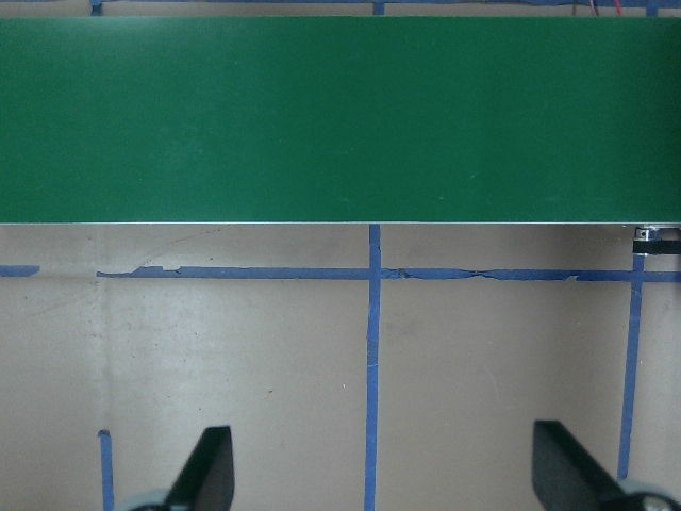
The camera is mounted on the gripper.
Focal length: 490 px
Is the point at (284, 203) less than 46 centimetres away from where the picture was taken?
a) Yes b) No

a

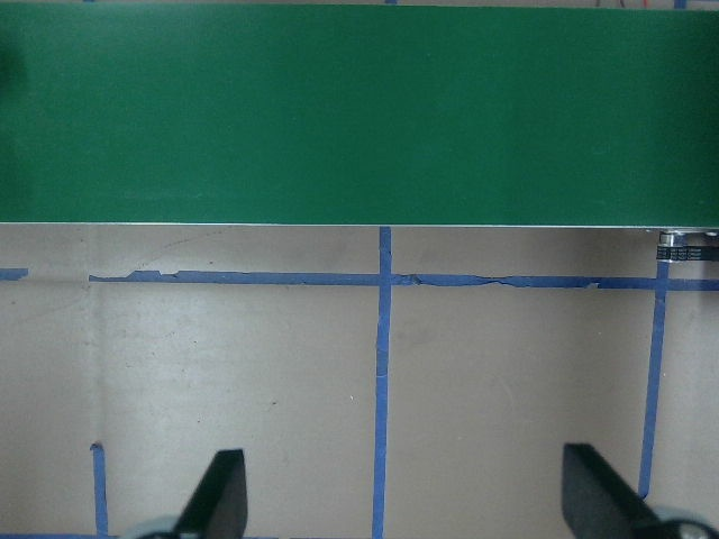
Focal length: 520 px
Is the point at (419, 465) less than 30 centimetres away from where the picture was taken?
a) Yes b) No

b

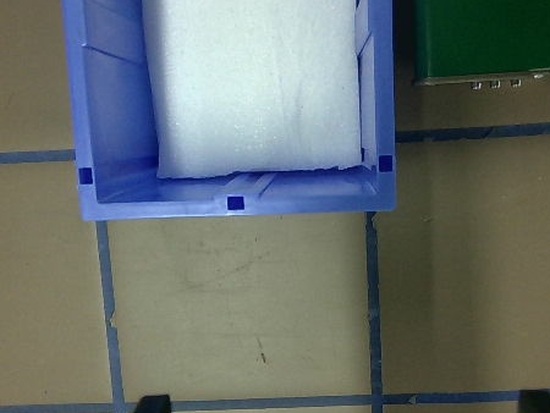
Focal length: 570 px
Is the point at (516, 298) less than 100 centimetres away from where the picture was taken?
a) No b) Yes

b

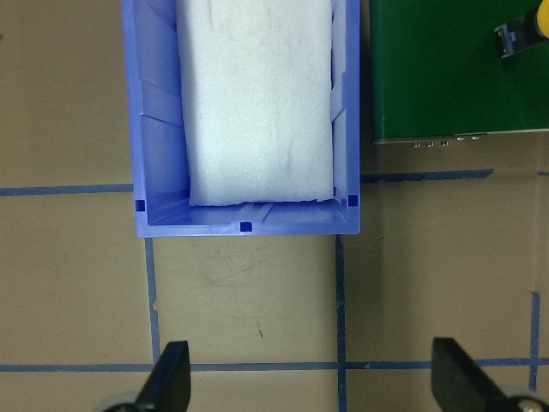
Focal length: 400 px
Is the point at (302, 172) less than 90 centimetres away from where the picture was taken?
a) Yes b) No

a

